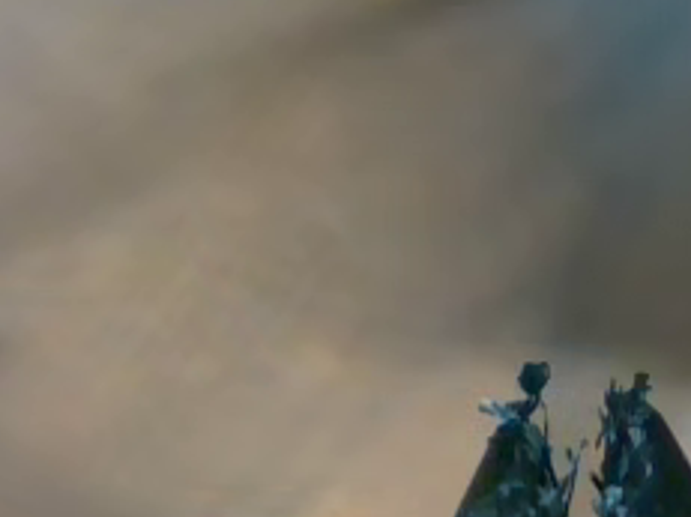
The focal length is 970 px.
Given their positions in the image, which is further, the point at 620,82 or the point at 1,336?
the point at 1,336

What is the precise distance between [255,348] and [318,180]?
3.6cm

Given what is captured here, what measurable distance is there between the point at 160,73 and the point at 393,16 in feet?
0.191

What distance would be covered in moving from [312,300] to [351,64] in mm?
47

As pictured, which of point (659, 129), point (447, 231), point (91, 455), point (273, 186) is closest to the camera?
point (659, 129)

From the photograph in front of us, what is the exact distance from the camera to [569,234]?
6.57 inches

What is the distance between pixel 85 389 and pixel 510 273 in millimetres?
105

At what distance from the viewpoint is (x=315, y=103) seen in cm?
19.6

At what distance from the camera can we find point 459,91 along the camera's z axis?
0.586 ft

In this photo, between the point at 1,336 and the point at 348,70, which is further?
the point at 1,336

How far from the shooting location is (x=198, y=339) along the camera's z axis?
21.3 centimetres

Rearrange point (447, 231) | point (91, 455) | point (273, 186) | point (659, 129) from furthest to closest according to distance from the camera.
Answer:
point (91, 455) → point (273, 186) → point (447, 231) → point (659, 129)

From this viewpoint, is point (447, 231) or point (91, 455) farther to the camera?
point (91, 455)

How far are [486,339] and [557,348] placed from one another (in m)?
0.014

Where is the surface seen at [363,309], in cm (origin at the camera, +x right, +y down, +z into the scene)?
(0.4, 0.9, 19.1)

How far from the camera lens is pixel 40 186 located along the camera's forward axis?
0.238m

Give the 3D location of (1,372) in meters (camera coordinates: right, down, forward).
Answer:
(-0.076, 0.025, 0.245)

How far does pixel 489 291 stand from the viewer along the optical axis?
0.577 ft

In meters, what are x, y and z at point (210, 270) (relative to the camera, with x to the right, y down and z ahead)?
(-0.026, 0.002, 0.211)

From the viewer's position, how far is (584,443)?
16.6 cm

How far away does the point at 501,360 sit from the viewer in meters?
0.175

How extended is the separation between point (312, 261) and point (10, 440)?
9.1 cm

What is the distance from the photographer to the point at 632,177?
0.160m
